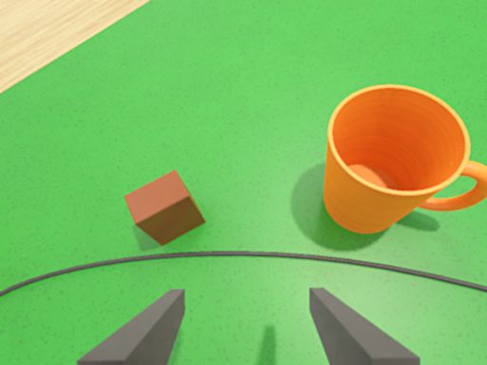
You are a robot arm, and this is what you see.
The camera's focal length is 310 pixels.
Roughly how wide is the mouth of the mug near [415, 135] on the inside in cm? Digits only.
8
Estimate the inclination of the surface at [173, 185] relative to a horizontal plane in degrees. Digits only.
0
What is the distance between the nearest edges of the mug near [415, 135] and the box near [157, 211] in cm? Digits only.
10
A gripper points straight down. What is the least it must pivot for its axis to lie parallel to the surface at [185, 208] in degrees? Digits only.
0
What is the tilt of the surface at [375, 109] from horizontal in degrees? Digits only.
86
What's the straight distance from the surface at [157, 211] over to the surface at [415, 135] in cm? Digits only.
20
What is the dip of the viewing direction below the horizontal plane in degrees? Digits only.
63
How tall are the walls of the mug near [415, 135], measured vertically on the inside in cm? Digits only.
9
